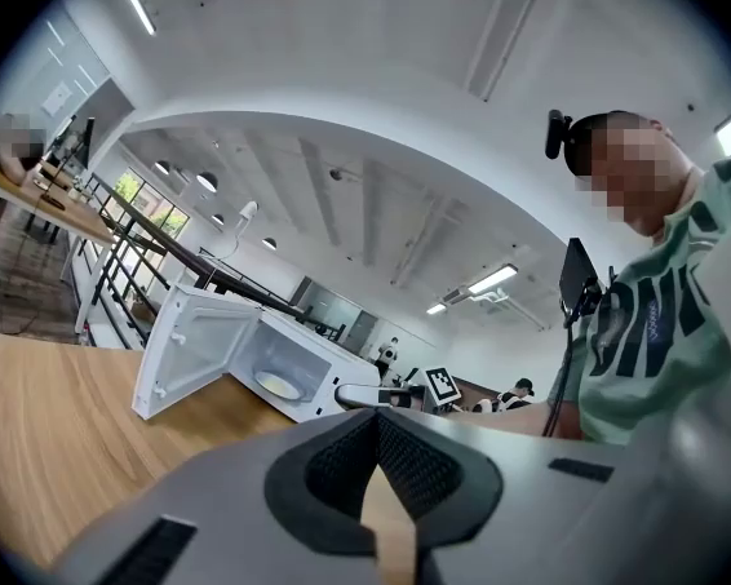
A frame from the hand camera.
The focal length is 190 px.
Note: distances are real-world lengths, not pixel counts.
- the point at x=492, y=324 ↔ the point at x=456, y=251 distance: 8 feet
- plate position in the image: x=278, y=386
